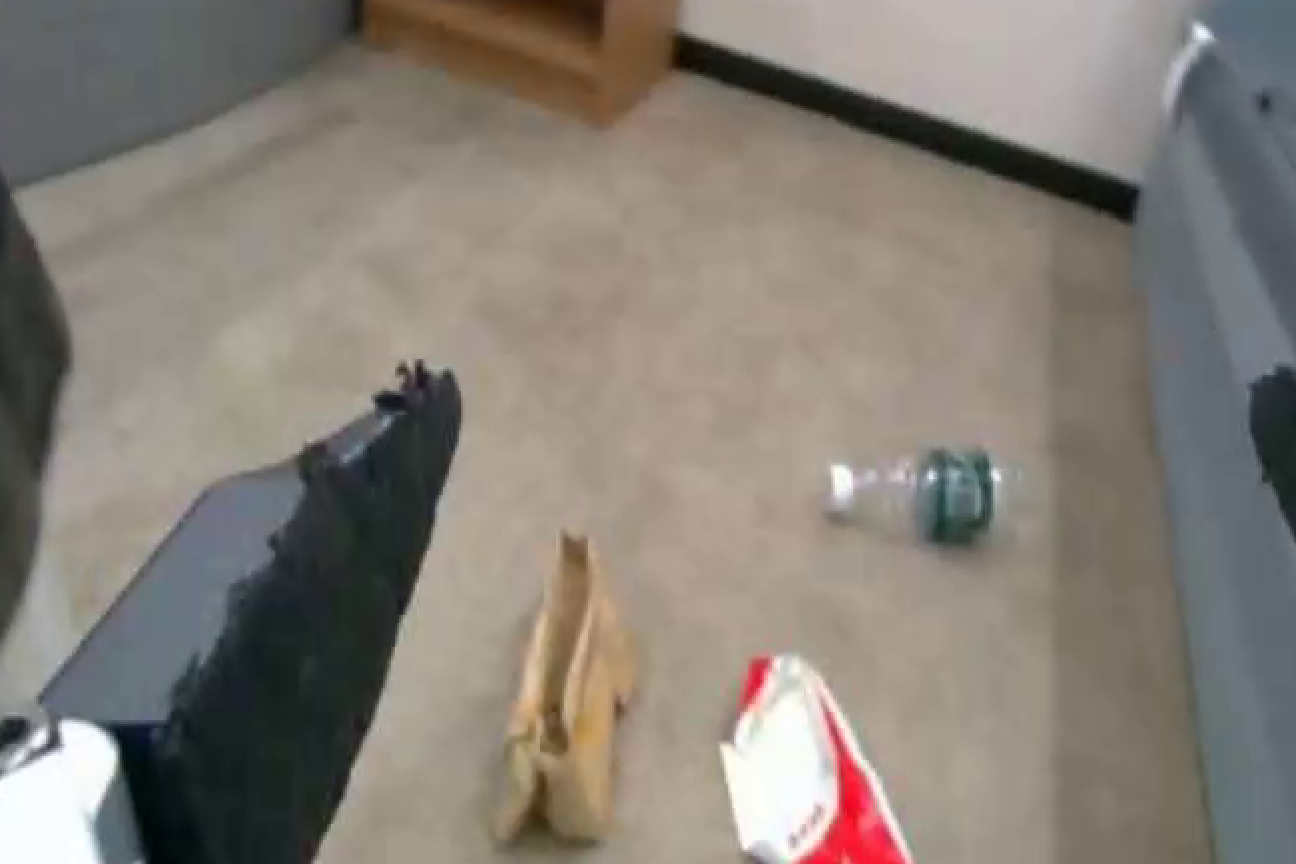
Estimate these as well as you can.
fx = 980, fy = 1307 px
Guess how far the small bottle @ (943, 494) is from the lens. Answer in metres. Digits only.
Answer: 0.874
